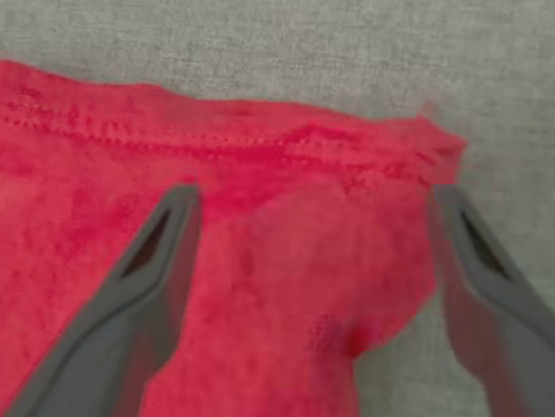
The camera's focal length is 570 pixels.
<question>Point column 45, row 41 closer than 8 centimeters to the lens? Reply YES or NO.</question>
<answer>NO</answer>
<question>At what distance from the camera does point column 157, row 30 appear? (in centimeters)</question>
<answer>around 18.6 centimeters</answer>
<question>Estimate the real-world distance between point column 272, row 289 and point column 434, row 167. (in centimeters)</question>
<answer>around 5.6 centimeters</answer>
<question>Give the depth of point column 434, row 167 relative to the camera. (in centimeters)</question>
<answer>around 15.6 centimeters</answer>
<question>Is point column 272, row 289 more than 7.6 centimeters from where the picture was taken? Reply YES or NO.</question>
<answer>YES</answer>
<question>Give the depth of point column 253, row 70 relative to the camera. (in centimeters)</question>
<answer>around 17.6 centimeters</answer>
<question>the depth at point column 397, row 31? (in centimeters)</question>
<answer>around 17.1 centimeters</answer>
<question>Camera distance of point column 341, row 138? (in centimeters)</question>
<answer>around 16.1 centimeters</answer>
